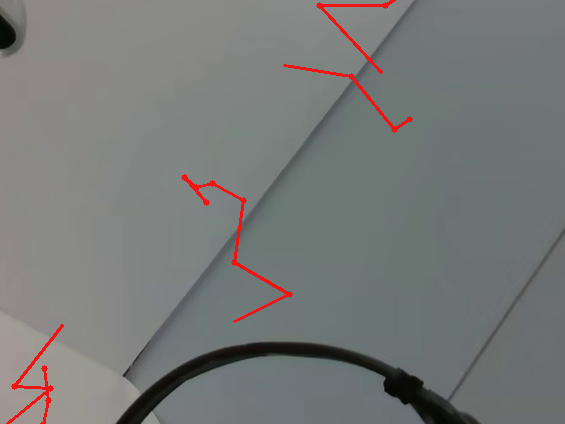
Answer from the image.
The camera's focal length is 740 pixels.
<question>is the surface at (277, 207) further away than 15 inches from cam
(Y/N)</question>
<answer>Y</answer>
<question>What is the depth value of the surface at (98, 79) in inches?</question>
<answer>It's 31.4 inches away.</answer>
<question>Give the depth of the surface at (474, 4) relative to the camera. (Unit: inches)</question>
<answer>Estimated at 33.4 inches.</answer>
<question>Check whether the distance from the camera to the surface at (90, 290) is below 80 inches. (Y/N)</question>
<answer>Y</answer>
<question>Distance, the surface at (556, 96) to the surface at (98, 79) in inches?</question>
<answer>About 18.4 inches.</answer>
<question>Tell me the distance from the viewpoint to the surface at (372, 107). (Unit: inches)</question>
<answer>34.8 inches from the camera.</answer>
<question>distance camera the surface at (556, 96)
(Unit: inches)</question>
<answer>It's about 27.6 inches away.</answer>
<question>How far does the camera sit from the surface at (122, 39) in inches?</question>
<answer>Estimated at 31.2 inches.</answer>
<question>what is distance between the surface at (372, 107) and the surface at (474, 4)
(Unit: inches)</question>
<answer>Best guess: 6.5 inches.</answer>
